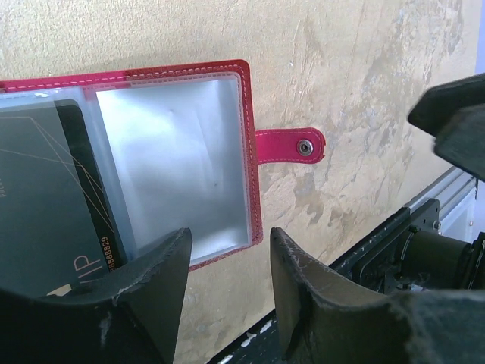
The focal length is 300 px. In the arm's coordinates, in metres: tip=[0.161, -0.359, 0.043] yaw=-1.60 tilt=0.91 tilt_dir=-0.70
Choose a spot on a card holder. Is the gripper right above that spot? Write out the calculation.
Card holder: pixel (172, 140)
Going straight down, the gripper lands at: (215, 227)
Offset right in the image: about -0.023 m
Offset up in the image: about 0.046 m
Image right, in the arm's axes = (cos(yaw), sin(yaw)) = (cos(-1.60), sin(-1.60)) = (-0.029, -1.000)
Image up, in the arm's axes = (-sin(yaw), cos(yaw)) = (1.000, -0.029)
Move = offset right * image right + offset up * image up = -0.023 * (-0.029, -1.000) + 0.046 * (1.000, -0.029) = (0.047, 0.022) m
Target = tip + move = (0.161, -0.359) + (0.047, 0.022) = (0.208, -0.337) m
Length of the move = sqrt(0.047^2 + 0.022^2) = 0.052 m
Lined up (within 0.02 m)? 0.052 >= 0.02, so no
